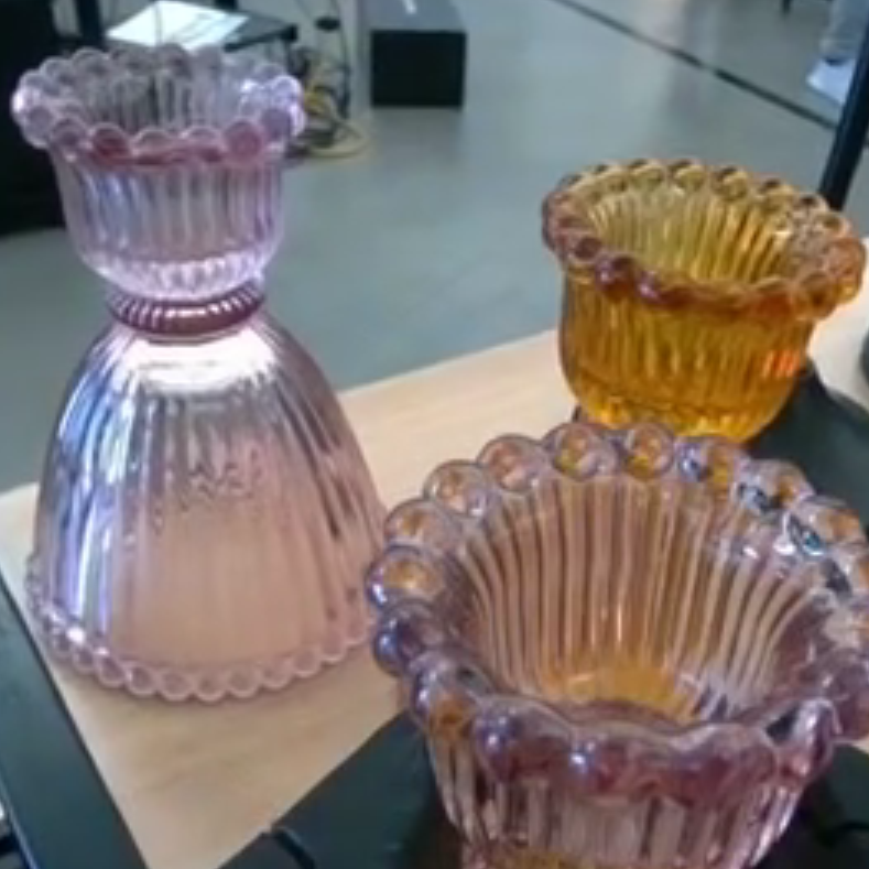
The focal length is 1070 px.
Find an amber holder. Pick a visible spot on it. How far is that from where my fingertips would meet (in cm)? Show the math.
Where the fingertips would meet: at (597, 746), depth ~ 11.0 cm
Amber holder: at (695, 292), depth ~ 12.1 cm
Ahead = object depth - fingertip depth = 12.1 - 11.0 = 1.1 cm
Right of the fingertips ~ 1.2 cm
Down from the fingertips ~ -4.9 cm
Straight-line distance = sqrt(ahead**2 + right**2 + down**2) = sqrt(1.1**2 + 1.2**2 + (-4.9)**2) = 5.2 cm
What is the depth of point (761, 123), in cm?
319.0
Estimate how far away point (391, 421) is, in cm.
24.6
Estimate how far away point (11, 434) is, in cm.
184.0
